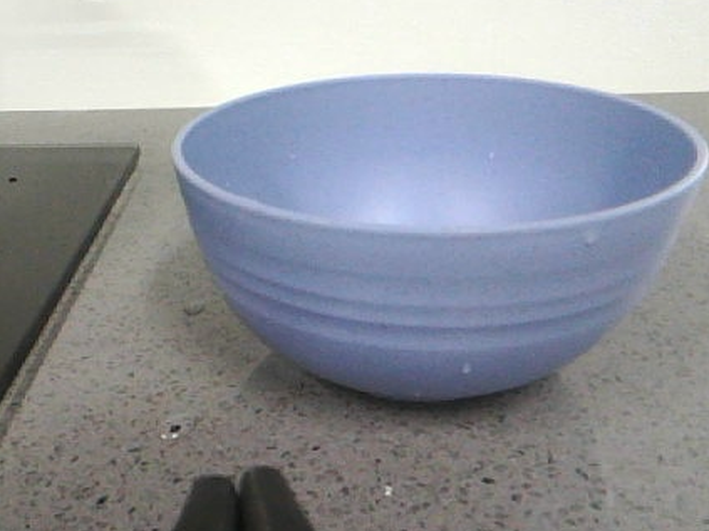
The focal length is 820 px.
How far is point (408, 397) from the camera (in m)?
0.230
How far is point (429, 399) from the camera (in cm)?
23.0
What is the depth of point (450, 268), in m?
0.183
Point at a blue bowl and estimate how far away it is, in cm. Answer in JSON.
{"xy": [424, 235], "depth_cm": 17.9}
